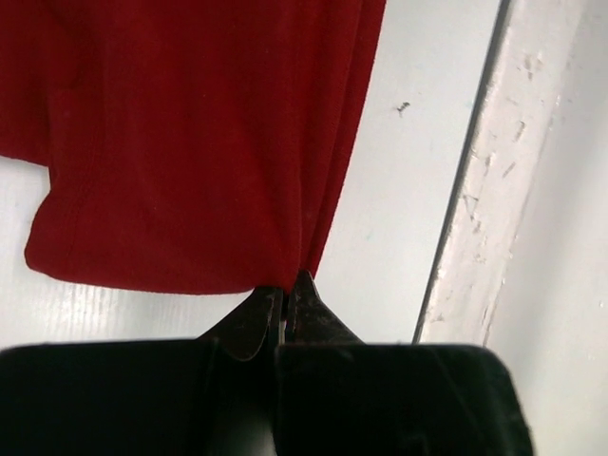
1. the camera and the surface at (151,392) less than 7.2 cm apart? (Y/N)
Y
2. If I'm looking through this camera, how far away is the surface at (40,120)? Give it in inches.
7.7
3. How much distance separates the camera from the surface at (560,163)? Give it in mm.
386
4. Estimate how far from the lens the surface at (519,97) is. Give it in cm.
33.4
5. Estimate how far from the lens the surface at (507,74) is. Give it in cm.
32.2
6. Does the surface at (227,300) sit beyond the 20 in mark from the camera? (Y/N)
N
